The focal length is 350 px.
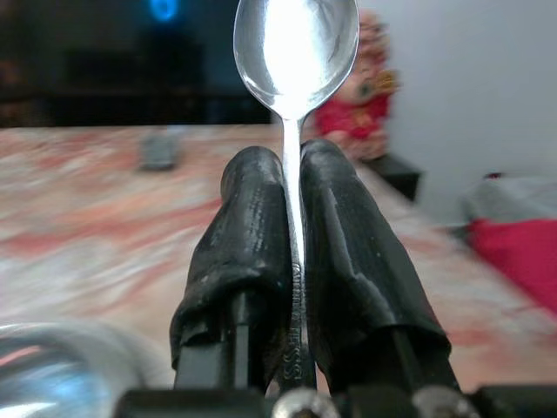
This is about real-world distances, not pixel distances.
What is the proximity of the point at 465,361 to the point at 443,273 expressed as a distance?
10.6 centimetres

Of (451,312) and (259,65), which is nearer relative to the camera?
(259,65)

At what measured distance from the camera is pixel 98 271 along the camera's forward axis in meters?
0.32

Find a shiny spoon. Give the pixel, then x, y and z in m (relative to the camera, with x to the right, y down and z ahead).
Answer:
(296, 49), at (0.006, -0.050, 0.112)

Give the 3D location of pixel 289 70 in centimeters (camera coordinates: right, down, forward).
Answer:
(0.4, -4.2, 11.2)

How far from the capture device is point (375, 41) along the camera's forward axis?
1.12 m

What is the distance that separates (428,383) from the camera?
0.06 meters

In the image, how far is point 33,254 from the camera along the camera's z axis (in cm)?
34.4

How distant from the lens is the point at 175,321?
6.9 cm

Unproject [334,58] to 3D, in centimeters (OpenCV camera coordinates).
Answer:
(1.8, -4.6, 11.1)

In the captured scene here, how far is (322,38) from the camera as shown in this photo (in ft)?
0.37

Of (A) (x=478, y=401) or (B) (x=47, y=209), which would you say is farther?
(B) (x=47, y=209)

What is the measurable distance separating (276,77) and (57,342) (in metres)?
0.19

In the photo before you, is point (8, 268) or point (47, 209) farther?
point (47, 209)

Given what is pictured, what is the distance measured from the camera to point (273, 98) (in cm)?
11.2

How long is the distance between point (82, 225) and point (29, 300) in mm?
125

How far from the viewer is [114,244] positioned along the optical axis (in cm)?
36.7

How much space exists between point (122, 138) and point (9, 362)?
693mm
